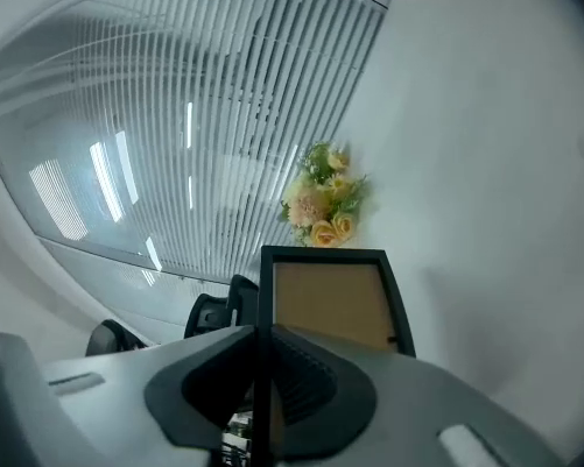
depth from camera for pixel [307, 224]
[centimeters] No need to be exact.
28cm.

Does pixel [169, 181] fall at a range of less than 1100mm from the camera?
Yes.

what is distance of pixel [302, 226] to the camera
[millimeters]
283mm.

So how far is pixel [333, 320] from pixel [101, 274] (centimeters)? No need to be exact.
151cm.

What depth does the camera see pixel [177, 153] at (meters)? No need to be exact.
0.40m.

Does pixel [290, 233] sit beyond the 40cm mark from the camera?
Yes.

